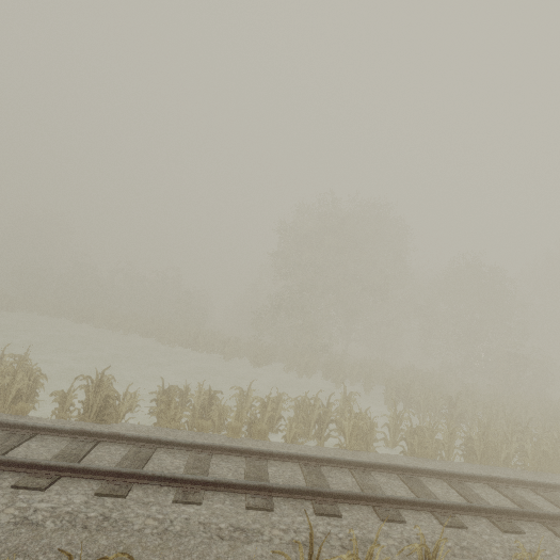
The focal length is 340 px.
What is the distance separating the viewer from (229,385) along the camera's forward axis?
1886 centimetres

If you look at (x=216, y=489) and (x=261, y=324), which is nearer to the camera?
(x=216, y=489)

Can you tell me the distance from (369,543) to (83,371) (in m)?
16.6

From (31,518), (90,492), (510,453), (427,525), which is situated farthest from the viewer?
(510,453)

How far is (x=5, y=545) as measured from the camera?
14.5 ft

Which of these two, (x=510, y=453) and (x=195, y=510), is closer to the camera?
(x=195, y=510)

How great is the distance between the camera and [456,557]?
211 inches

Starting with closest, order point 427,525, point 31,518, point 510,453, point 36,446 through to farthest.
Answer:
point 31,518 → point 427,525 → point 36,446 → point 510,453

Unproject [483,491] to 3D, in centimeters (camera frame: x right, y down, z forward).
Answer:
(491, 511, 772)

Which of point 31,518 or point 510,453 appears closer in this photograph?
point 31,518

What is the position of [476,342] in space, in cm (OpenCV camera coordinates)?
(1567, 510, 2614)

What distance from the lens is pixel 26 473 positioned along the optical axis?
5.78 m

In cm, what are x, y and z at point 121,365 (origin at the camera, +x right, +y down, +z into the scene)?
(-913, 503, 2005)

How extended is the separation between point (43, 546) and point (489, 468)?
36.2 ft

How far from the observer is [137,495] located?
18.5ft

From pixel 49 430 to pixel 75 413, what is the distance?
5170 millimetres

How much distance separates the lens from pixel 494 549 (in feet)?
18.3

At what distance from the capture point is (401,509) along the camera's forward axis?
6363 millimetres

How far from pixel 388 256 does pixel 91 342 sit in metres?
25.7

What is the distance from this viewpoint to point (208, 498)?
5.84 meters
